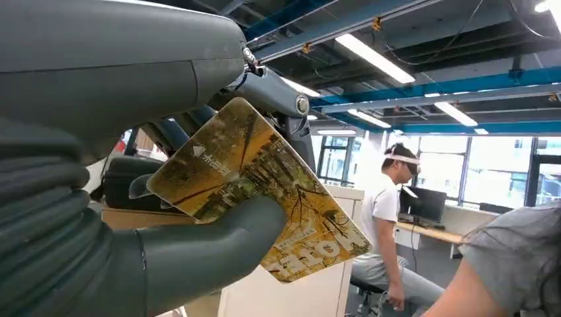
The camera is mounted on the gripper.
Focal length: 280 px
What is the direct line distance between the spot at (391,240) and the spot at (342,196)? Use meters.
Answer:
approx 1.156 m
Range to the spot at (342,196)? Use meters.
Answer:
0.395 m or so.
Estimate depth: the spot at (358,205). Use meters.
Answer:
Its depth is about 0.413 m.
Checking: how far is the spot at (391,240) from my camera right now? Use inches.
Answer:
It's 55.2 in away.
